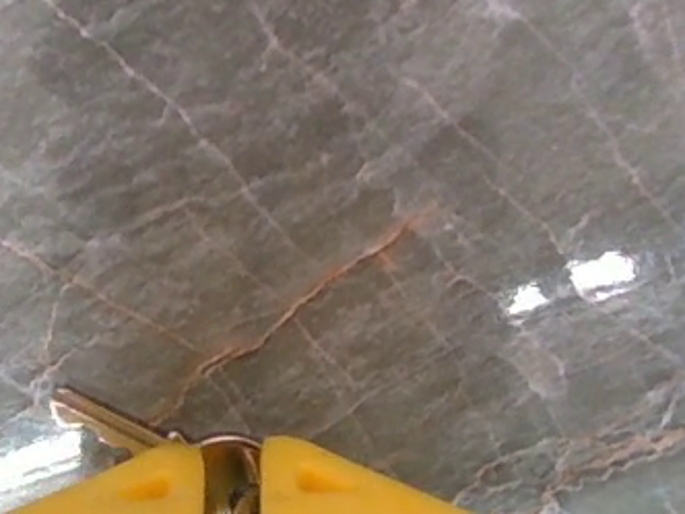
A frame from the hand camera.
* **the surface at (122, 98) z-depth:** 8.0 centimetres.
* **the surface at (518, 81) camera depth:** 8.3 centimetres.
* **the brass key located at (106, 415) depth from viewpoint:** 9.4 centimetres.
* **the surface at (238, 302) z distance from camera:** 9.0 centimetres.
* **estimated depth of the surface at (622, 372):** 9.6 centimetres.
* **depth to the surface at (3, 308):** 8.8 centimetres.
